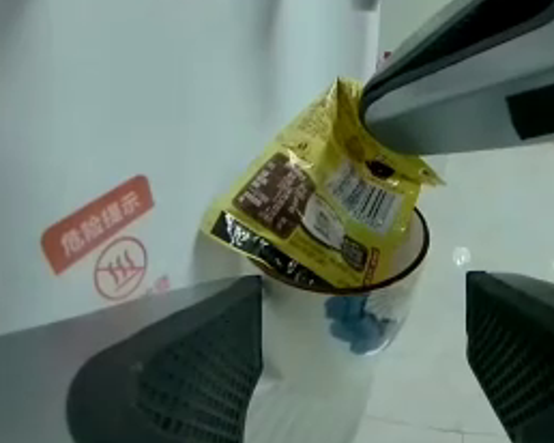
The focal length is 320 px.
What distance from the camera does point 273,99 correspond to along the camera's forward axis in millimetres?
160

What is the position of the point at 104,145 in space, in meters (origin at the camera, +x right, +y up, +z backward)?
(-0.049, 0.019, -0.090)

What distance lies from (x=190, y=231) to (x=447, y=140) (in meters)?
0.105

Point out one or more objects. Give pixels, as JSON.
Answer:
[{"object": "yellow snack packet", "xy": [321, 205]}, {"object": "pale translucent cup", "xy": [348, 338]}]

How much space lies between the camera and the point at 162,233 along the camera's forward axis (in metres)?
0.122

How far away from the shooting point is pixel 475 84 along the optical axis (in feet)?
0.265

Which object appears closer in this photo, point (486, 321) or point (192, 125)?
point (486, 321)

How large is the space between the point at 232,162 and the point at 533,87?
0.400 feet

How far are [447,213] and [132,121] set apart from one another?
4.085 ft

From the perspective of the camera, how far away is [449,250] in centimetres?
98.8

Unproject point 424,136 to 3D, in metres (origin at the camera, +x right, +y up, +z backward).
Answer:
(0.053, 0.029, -0.107)

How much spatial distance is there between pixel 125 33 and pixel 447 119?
0.104 meters

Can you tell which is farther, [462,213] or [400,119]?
[462,213]

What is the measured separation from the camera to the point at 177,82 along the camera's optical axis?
0.344 ft

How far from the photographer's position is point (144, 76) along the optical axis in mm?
93

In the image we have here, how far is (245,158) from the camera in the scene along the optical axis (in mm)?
154

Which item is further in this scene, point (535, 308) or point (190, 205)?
point (190, 205)

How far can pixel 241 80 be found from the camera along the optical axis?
0.437 feet
